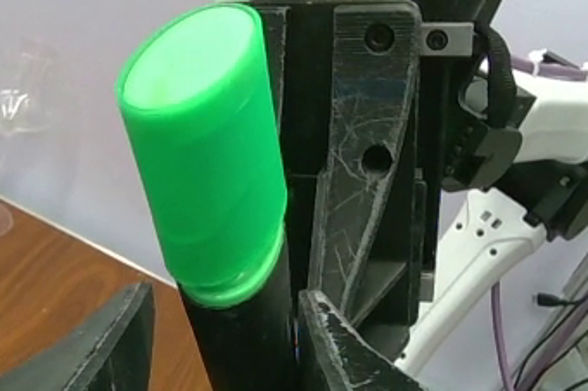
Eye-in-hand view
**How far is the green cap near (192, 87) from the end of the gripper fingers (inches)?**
2.9 in

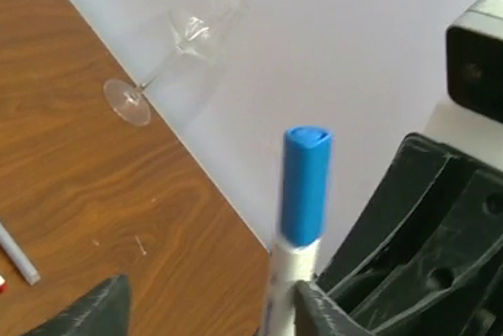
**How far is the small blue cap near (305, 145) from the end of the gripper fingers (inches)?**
2.0 in

